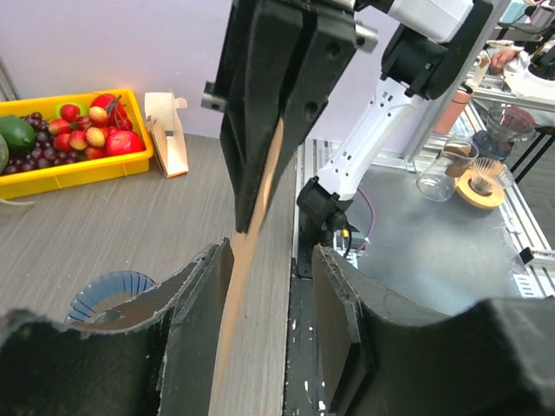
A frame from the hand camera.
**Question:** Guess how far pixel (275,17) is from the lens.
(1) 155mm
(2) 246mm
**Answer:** 1

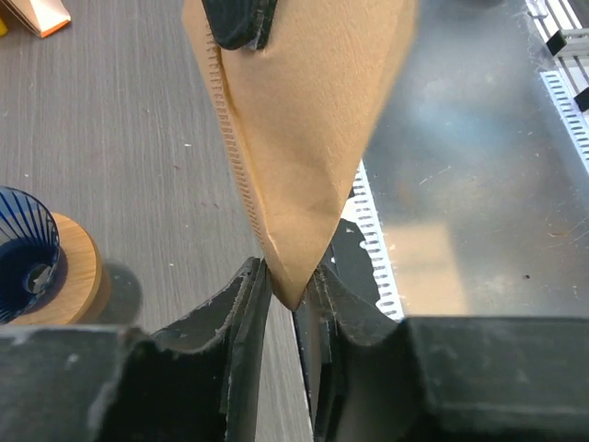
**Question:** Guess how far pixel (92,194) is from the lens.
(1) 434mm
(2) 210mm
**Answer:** 1

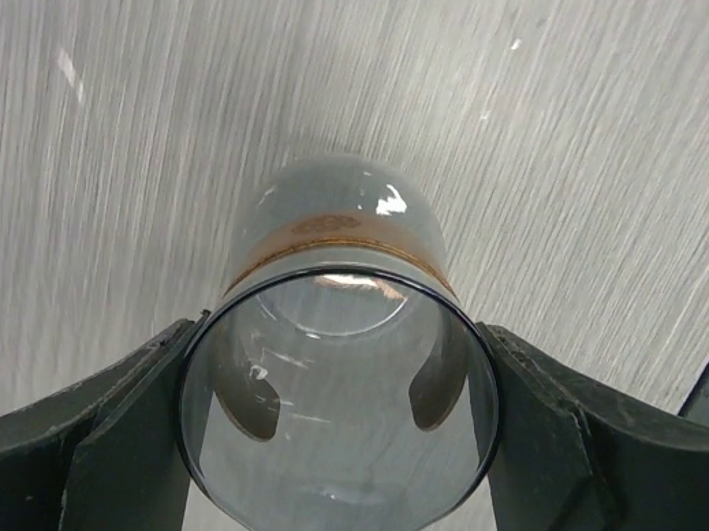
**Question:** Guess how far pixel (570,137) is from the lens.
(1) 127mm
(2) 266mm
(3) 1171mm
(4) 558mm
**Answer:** 2

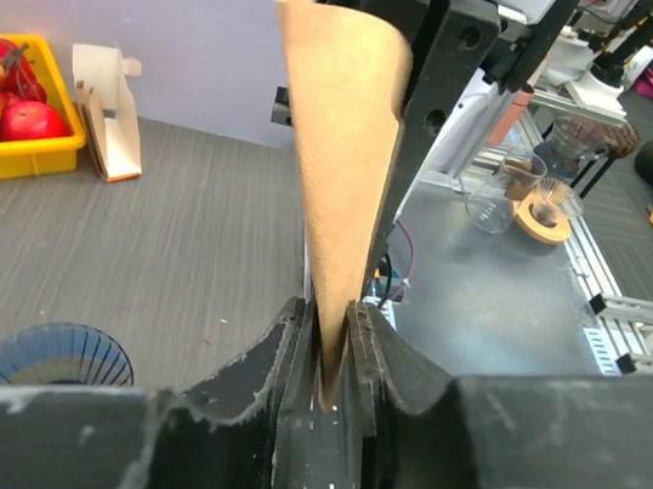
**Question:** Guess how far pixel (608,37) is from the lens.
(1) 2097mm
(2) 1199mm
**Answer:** 2

